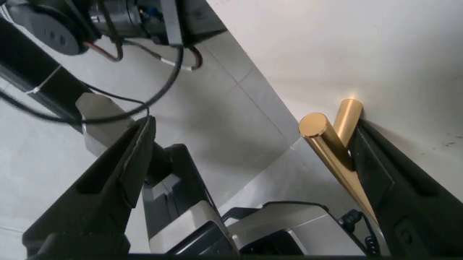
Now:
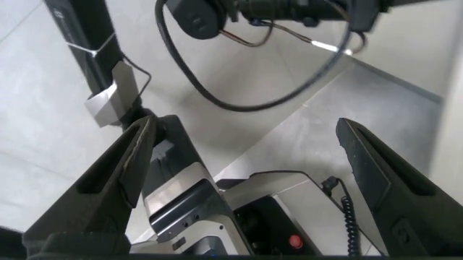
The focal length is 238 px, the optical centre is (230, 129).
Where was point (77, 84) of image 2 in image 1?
[55, 146]
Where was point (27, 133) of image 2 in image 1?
[15, 190]
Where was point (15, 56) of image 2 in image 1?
out of view
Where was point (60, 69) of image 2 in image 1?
[36, 135]
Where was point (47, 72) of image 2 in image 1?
[24, 139]
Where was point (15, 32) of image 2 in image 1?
out of view
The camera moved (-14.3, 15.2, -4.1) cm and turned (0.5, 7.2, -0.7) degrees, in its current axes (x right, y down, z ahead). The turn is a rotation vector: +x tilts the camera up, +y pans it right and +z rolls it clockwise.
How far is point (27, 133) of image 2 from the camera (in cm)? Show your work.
Match in image 1: (15, 190)
Lens distortion: small
With the camera's turn undone = (15, 190) rotated by (-0.5, -7.2, 0.7) degrees = (-48, 198)
Disparity in x = -48 - 27 = -75 px
Pixels from centre = -48 - 230 = -278 px
Depth = (focal length × move right - pixels from centre × move ahead) / disparity = (238 × (-14.3) - (-278) × (-4.1)) / (-75) = (-3403.4 - 1139.8) / (-75) = -4543.2 / (-75) = 60.6 cm
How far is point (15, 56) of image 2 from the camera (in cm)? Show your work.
Match in image 1: out of view, so can't triangulate
Depth by eye ≈ 49.9 cm
